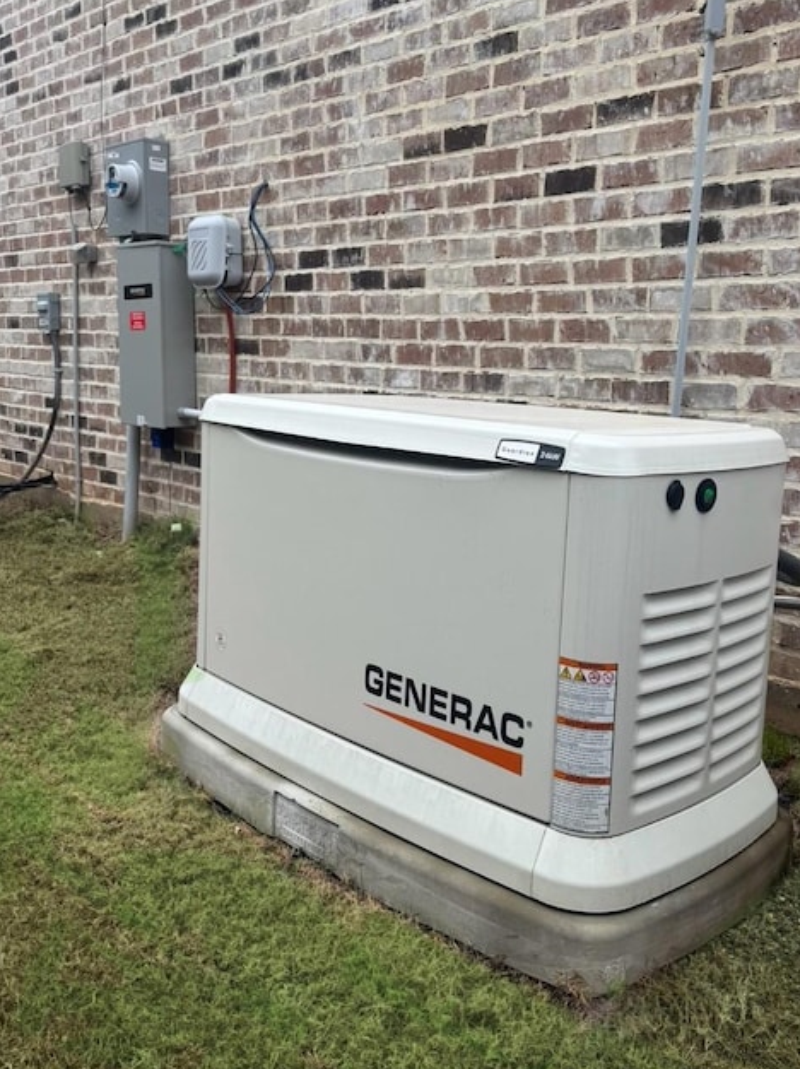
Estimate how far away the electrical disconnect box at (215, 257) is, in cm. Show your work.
Edges: (213, 214), (213, 290)
True size ~ 37.2 cm
Apparent size = 290 - 214 = 76 px
Focal length ~ 1010 px
Depth = focal length * true size / apparent size = 1010 * 37.2 / 76 = 494.4 cm
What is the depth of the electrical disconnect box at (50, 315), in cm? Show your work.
Edges: (47, 292), (50, 338)
True size ~ 28.9 cm
Apparent size = sqrt((50 - 47)**2 + (338 - 292)**2) = 46 px
Depth = focal length * true size / apparent size = 1010 * 28.9 / 46 = 634.5 cm
